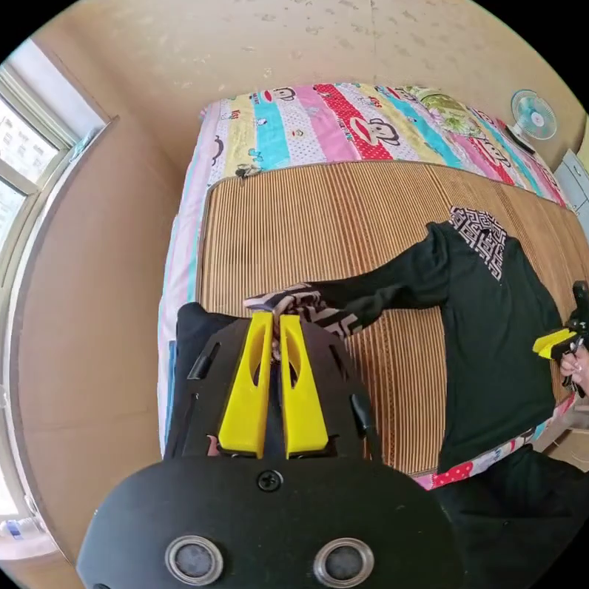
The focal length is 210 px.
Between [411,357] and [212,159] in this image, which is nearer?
[411,357]

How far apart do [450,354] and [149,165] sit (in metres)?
1.838

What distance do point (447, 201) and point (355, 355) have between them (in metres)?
0.580

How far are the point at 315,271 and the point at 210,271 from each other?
0.917 ft

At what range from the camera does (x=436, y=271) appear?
0.460 m

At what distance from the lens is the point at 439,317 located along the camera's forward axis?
1.444 feet

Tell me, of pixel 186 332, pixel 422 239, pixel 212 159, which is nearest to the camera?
pixel 186 332

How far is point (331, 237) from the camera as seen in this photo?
531 millimetres

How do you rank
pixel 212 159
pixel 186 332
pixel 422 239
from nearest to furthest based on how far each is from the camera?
1. pixel 186 332
2. pixel 422 239
3. pixel 212 159

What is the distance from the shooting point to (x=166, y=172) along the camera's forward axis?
4.118 feet

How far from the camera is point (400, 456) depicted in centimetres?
35.1

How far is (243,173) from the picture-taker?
64.4 centimetres

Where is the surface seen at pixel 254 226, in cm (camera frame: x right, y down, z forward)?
(-10.9, -19.2, 56.8)

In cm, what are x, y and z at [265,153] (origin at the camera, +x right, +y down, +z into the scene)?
(-10.0, -52.9, 68.2)

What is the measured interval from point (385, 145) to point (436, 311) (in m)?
0.642

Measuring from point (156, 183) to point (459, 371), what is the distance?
6.025 feet

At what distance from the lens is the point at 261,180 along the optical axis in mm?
628

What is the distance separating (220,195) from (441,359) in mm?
792

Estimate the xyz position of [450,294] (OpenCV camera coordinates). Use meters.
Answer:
(0.390, -0.009, 0.441)

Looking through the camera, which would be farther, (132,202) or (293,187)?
(132,202)

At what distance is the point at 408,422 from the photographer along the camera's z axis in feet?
1.239

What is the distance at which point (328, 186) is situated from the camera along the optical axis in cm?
59.1

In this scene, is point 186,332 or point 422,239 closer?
point 186,332
